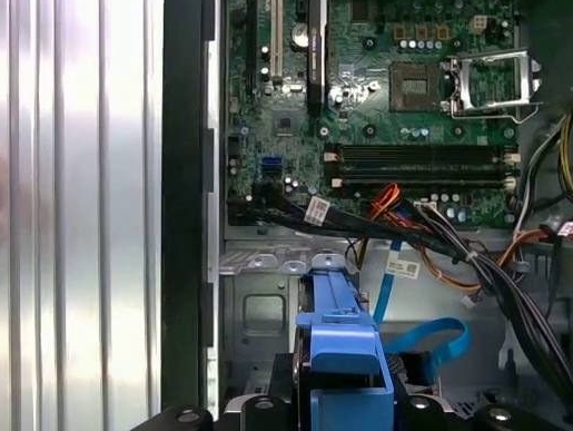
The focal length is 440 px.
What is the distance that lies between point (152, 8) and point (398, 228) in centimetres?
29.1

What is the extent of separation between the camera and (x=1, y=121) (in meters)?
0.395

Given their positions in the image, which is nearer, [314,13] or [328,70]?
[314,13]

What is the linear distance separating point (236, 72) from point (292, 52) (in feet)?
0.163

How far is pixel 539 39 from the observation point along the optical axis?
1.107 feet

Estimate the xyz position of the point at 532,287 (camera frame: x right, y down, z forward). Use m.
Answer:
(0.185, 0.054, 0.323)

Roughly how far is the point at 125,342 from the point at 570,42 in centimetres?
42.7

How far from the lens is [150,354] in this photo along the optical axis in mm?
397

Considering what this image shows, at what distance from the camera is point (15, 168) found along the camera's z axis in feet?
1.304

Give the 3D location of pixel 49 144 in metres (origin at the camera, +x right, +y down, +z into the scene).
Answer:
(-0.209, -0.063, 0.396)

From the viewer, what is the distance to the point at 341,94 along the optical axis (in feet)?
1.208

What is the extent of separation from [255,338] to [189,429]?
11.39 inches

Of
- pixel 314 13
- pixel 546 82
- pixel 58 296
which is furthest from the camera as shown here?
pixel 58 296

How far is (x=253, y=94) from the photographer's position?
0.370m

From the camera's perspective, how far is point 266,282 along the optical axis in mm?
385

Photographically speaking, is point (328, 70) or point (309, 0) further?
point (328, 70)

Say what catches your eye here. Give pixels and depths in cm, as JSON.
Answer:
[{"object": "bright blue carrier", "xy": [342, 361], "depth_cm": 11.4}]

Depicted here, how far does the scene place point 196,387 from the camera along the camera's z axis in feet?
0.708
